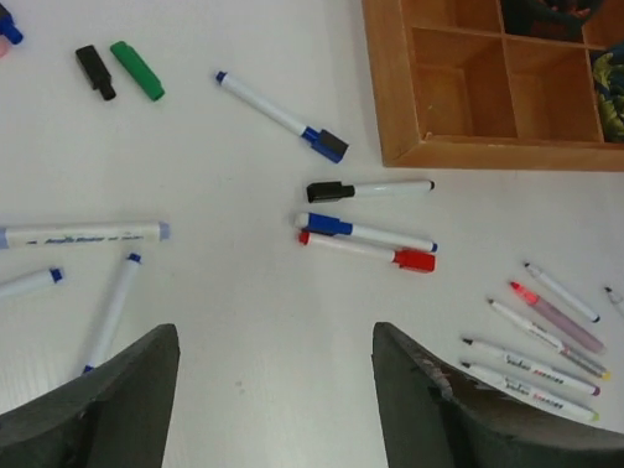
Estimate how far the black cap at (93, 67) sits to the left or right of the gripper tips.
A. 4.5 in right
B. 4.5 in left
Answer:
B
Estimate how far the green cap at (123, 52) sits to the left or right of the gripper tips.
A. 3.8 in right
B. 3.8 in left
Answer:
B
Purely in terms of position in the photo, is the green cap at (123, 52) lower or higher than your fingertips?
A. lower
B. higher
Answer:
B
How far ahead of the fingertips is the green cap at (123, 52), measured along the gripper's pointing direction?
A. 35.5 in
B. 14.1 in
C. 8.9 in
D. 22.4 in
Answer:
C
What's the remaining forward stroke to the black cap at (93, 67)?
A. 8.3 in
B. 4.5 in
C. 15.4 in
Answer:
A
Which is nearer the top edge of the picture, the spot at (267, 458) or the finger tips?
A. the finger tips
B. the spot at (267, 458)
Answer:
A
